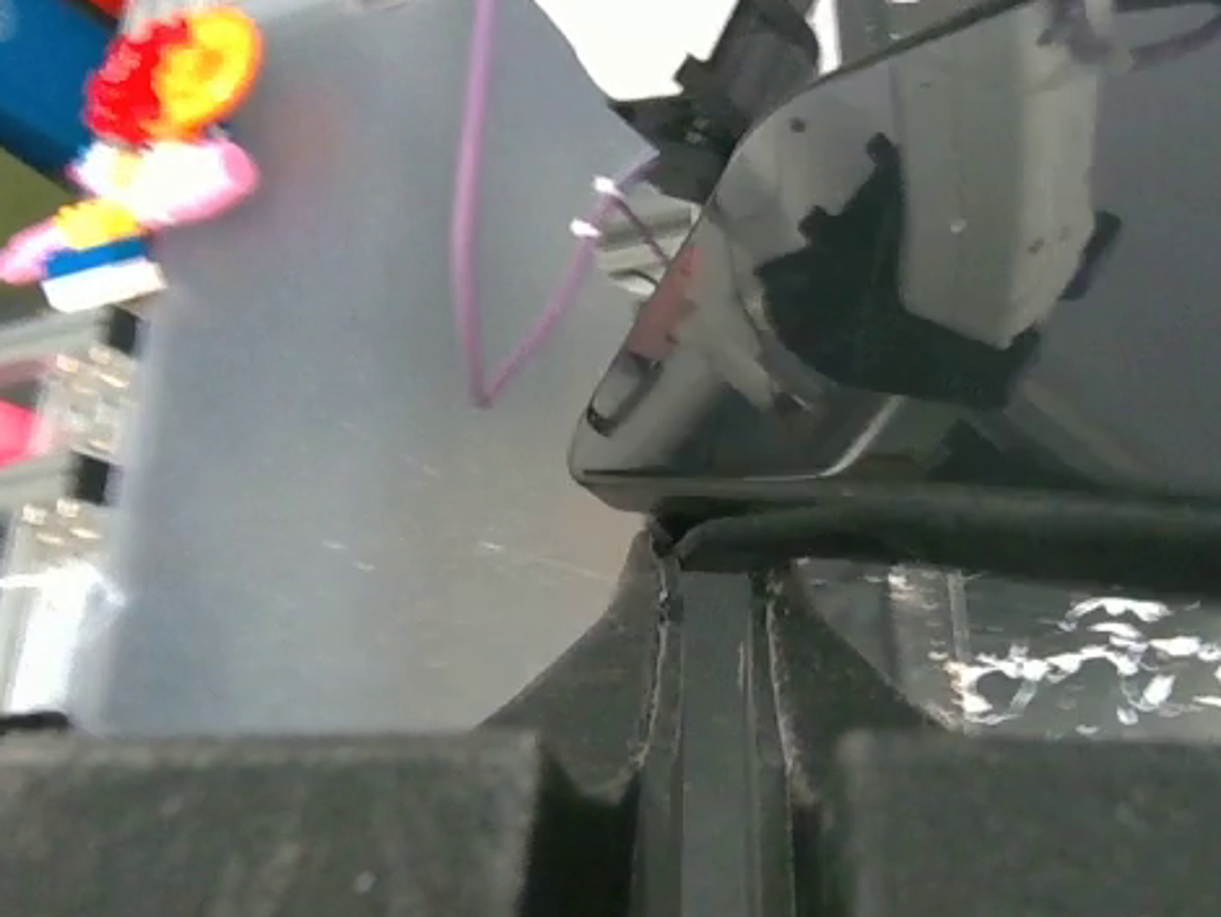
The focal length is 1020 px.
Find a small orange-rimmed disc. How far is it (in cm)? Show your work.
Location: (203, 76)
Edge pixels: (172, 139), (236, 11)
Apparent size = √((236 - 172)² + (139 - 11)²) = 143 px
Actual size ≈ 10.1 cm
Distance from the camera = focal length · actual size / apparent size = 1020 · 10.1 / 143 = 72.0 cm
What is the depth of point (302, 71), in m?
0.735
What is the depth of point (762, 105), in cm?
43.5
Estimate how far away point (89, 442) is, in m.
0.683
